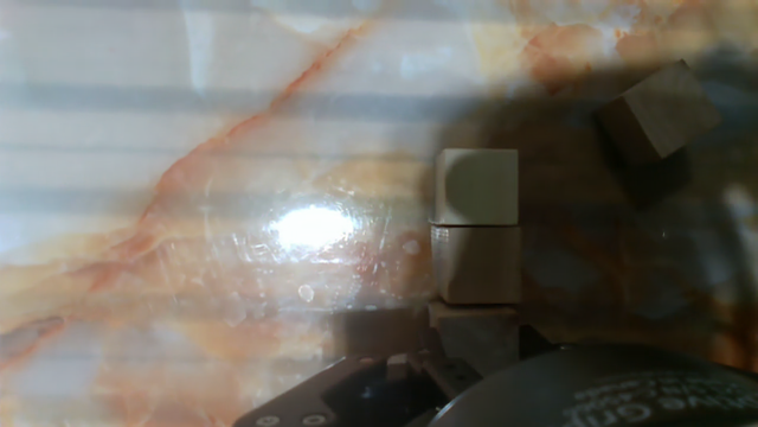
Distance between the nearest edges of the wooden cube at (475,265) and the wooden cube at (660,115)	6.0 cm
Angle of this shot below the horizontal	88°
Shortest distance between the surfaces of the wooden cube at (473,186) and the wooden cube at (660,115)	4.6 cm
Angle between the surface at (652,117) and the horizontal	2°
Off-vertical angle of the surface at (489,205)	88°
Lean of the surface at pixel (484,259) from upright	87°
